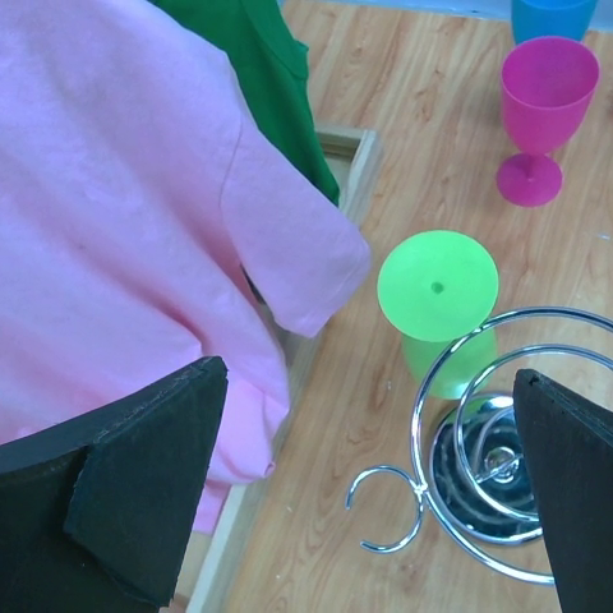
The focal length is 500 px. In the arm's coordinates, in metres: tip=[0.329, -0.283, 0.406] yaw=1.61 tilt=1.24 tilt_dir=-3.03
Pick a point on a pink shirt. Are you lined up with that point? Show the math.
Pink shirt: at (120, 184)
Spot straight below the gripper: (450, 464)
Offset right in the image ≈ -0.140 m
Offset up in the image ≈ 0.112 m
Image right, in the arm's axes = (cos(yaw), sin(yaw)) = (cos(1.61), sin(1.61)) = (-0.039, 0.999)
Image up, in the arm's axes = (-sin(yaw), cos(yaw)) = (-0.999, -0.039)
Move = offset right * image right + offset up * image up = -0.140 * (-0.039, 0.999) + 0.112 * (-0.999, -0.039) = (-0.106, -0.144) m
Target = tip + move = (0.329, -0.283) + (-0.106, -0.144) = (0.223, -0.427) m
Length of the move = sqrt((-0.106)^2 + (-0.144)^2) = 0.179 m
Lined up (within 0.02 m)? 0.179 >= 0.02, so no
